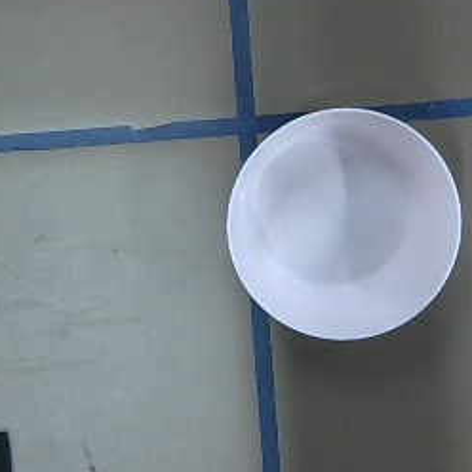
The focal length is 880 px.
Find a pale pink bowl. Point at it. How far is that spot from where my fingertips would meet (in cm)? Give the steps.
Where the fingertips would meet: pixel (274, 446), depth ≈ 16.0 cm
Pale pink bowl: pixel (345, 223), depth ≈ 48.5 cm
Forward = object depth - fingertip depth = 48.5 - 16.0 = 32.5 cm
Right of the fingertips ≈ 6.3 cm
Down from the fingertips ≈ -0.5 cm
Straight-line distance = √(forward² + right² + down²) = √(32.5² + 6.3² + (-0.5)²) = 33.1 cm
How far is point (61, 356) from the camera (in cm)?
49.6
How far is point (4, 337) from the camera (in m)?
0.495
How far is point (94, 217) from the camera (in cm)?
48.9
